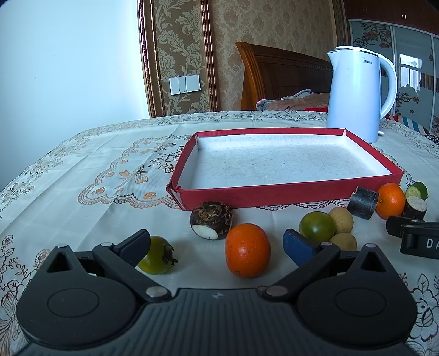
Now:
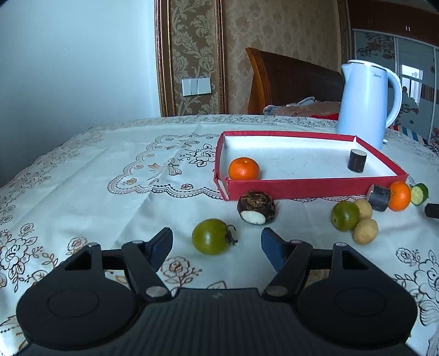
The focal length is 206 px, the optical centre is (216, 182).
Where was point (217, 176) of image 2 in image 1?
[171, 186]
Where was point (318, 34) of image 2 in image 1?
[312, 25]
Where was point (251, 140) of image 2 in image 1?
[226, 139]
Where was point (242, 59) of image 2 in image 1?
[233, 54]
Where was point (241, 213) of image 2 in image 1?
[192, 227]
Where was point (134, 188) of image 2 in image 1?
[100, 198]
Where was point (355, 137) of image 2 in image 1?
[345, 130]
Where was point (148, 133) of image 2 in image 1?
[128, 137]
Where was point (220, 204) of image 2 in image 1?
[177, 215]
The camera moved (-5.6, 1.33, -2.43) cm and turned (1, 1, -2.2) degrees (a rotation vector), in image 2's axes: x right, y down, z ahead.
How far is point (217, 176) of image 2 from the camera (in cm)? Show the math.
Same point in image 1: (171, 186)
Lens distortion: small
Corrected for the turn = (171, 186) rotated by (-1, -1, 2.2) degrees = (167, 188)
Disparity in x = 167 - 217 = -50 px
Pixels from centre = 167 - 216 = -49 px
Depth = (focal length * move right - pixels from centre * move ahead) / disparity = (206 * (-5.6) - (-49) * (-2.43)) / (-50) = (-1153.6 - 119.07) / (-50) = -1272.67 / (-50) = 25.5 cm
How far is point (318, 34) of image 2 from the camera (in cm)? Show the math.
Same point in image 1: (312, 25)
Lens distortion: too large to triangulate
Depth ~ 162.6 cm
